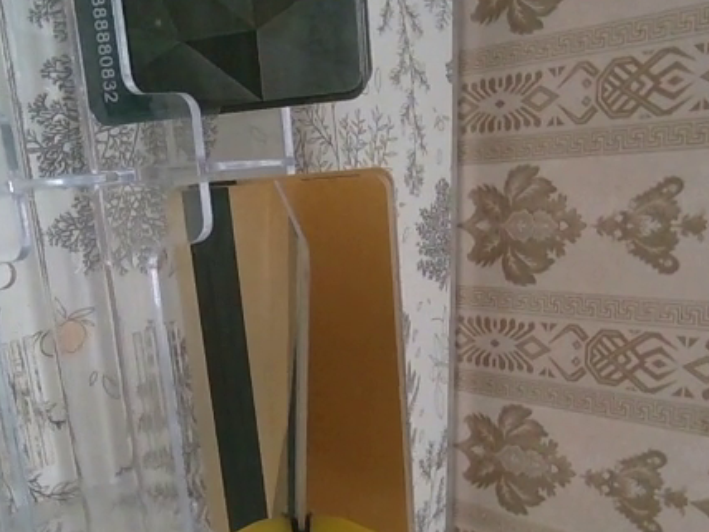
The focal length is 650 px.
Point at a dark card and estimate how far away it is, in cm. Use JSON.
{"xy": [229, 0], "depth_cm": 11.8}
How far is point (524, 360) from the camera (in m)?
0.383
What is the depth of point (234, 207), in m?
0.126
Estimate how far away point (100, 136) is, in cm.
20.4
